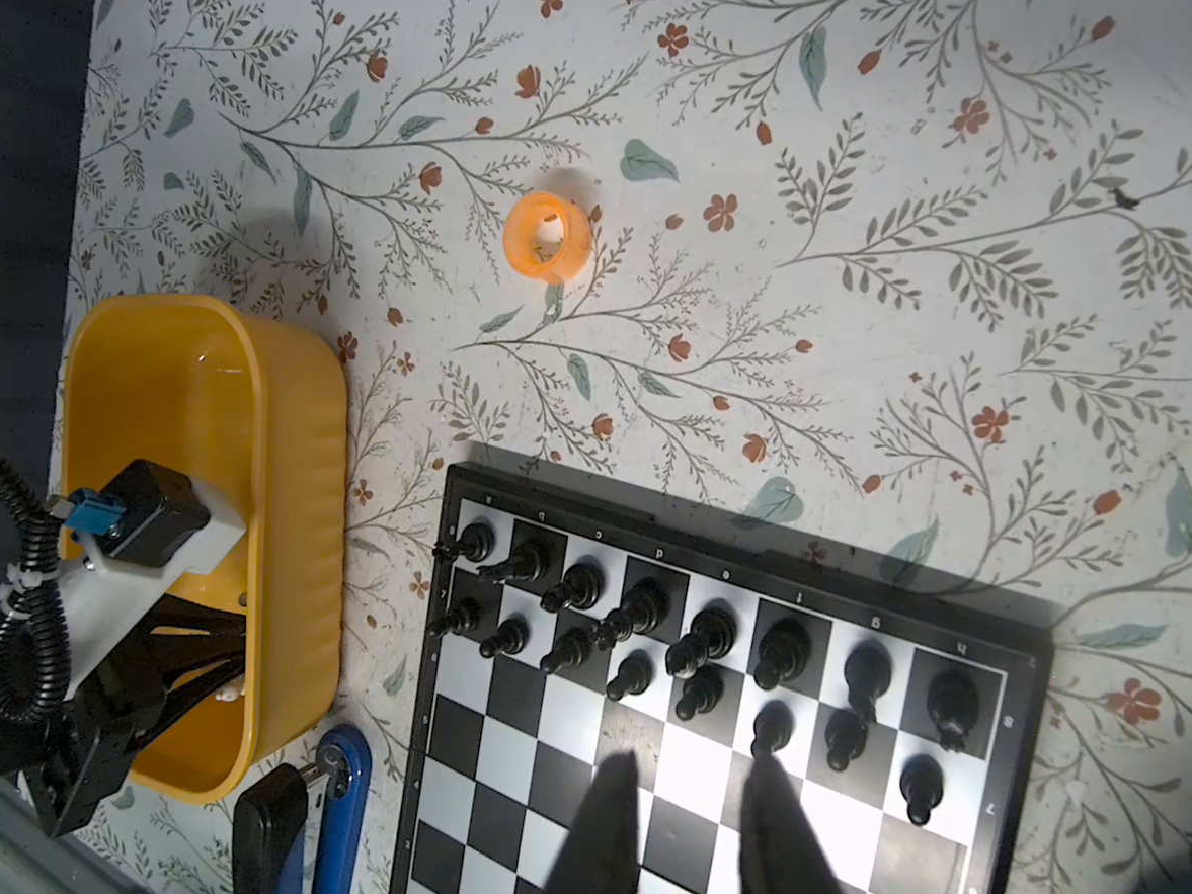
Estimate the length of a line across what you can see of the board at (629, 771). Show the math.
Physical size ≈ 28.5 cm
Edge pixels: (411, 741), (1015, 825)
Apparent size = √((1015 − 411)² + (825 − 741)²) = 610 px
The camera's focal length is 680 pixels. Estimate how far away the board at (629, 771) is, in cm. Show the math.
Depth = focal length × physical size / apparent size = 680 × 28.5 / 610 = 31.8 cm
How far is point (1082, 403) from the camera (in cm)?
25.5
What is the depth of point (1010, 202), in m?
0.264
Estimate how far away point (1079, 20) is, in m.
0.255
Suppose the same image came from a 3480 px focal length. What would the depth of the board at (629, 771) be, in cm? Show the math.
Depth = focal length × physical size / apparent size = 3480 × 28.5 / 610 = 162.6 cm
